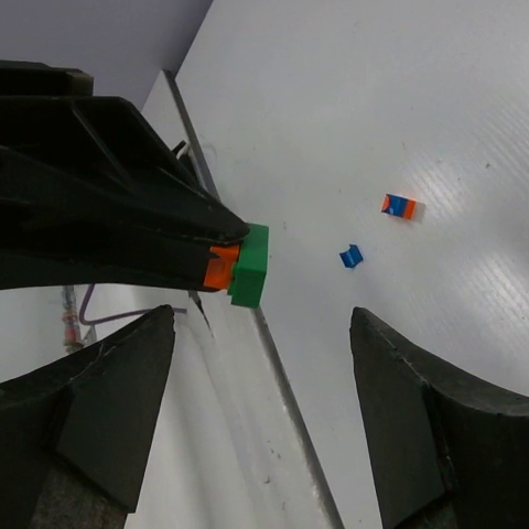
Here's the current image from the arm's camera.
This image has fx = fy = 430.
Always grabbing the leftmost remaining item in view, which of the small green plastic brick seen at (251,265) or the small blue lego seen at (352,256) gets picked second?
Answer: the small blue lego
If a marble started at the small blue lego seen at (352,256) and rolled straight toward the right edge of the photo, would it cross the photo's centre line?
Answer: no
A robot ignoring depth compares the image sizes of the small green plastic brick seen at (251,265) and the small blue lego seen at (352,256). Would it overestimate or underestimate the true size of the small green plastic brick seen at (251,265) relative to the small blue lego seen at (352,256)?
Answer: overestimate
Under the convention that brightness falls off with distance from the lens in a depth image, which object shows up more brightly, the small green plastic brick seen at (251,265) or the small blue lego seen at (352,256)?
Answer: the small green plastic brick
